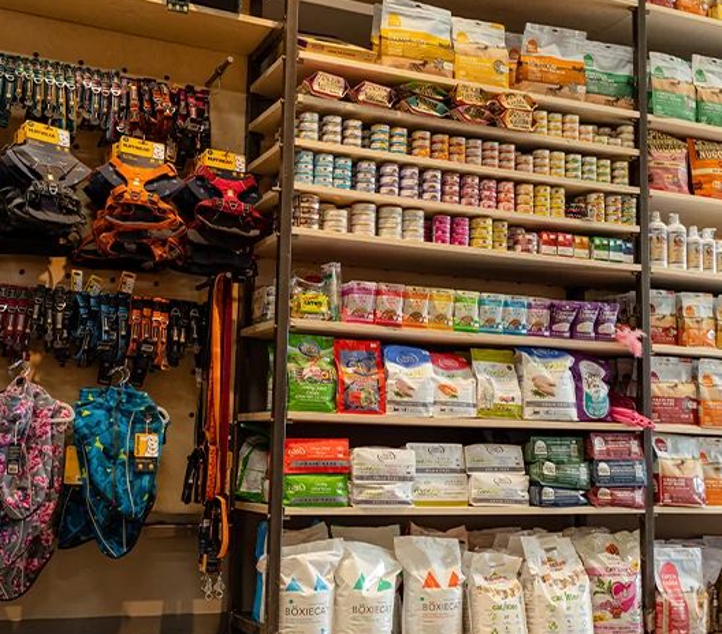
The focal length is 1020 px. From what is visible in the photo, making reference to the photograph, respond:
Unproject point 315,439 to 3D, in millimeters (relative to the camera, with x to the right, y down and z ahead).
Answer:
(-194, 522, 4376)

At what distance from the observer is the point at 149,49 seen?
15.3 ft

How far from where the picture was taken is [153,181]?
4.26 meters

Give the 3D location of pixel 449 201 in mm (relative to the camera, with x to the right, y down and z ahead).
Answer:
(397, -521, 4583)

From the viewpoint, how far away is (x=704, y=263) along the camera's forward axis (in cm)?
513

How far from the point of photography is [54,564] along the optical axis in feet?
14.1

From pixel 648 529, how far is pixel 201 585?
2.05 m

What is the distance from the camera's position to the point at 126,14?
4.38 meters

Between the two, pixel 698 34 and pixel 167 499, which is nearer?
pixel 167 499

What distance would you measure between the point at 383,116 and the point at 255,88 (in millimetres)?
651

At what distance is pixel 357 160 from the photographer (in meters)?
4.50

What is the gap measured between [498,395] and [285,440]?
1037 millimetres

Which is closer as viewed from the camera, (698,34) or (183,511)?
(183,511)

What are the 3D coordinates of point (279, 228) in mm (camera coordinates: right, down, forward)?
(-334, -364, 4227)

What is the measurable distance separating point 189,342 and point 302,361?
0.51 meters

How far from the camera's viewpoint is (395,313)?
446cm

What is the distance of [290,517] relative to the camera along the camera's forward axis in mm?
4588

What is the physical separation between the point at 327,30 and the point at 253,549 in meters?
2.51

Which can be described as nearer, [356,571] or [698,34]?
[356,571]

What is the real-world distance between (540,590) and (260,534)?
1.22 metres

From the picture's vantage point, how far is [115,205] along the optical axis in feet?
13.4
